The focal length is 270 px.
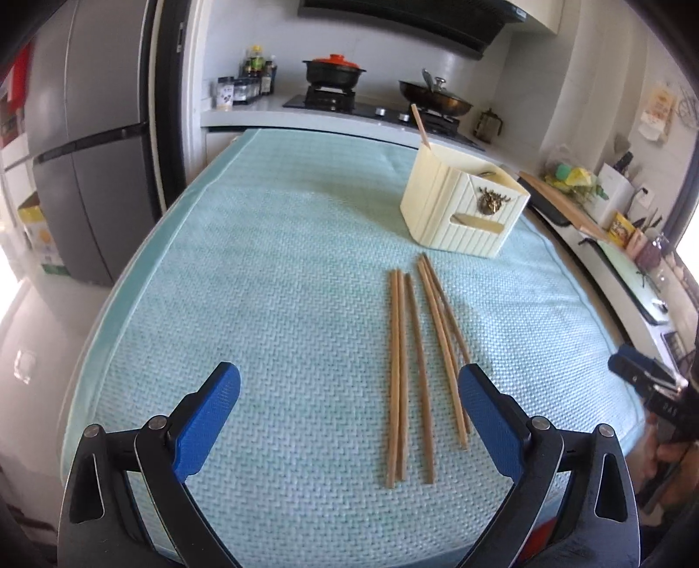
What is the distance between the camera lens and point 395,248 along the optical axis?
35.8cm

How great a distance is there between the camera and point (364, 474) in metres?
0.160

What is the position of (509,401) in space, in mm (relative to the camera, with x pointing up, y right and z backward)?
(-39, 57, -76)

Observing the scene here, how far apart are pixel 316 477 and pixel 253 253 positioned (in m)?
0.242

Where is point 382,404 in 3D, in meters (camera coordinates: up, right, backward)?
(-0.093, 0.029, -0.203)

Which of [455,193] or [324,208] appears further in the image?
[324,208]

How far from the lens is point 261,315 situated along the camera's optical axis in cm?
24.3

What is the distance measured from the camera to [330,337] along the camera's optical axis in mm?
242

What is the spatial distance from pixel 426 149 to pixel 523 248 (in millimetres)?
296

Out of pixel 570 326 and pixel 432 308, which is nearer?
pixel 432 308

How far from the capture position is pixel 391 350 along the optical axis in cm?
24.3

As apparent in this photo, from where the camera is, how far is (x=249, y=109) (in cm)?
66.4

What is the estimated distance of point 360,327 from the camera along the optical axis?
0.840ft

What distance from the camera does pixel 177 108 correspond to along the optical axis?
1.723ft

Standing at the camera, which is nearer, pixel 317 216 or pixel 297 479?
pixel 297 479

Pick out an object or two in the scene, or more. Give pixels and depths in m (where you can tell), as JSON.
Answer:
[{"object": "fridge", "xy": [87, 152]}, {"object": "light blue mat", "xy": [262, 284], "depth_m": 0.270}, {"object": "cream ribbed utensil holder", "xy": [462, 205], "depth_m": 0.320}]

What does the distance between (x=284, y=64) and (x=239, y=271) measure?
1.219 m

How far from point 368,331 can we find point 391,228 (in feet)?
0.638
